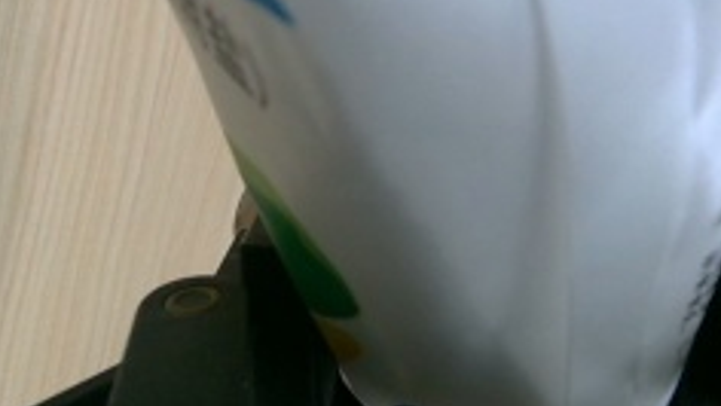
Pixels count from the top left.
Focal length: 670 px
In this image, the depth of the pouch near (487, 90) is roughly 4.8 cm.
Of the spot at (139, 138) and the spot at (520, 297), the more distant from the viewpoint is the spot at (139, 138).
Along the optical axis, the spot at (187, 230) is offset behind the spot at (157, 175) by 4.9 cm.
From the lens, the spot at (682, 291) is about 6.5 cm away.
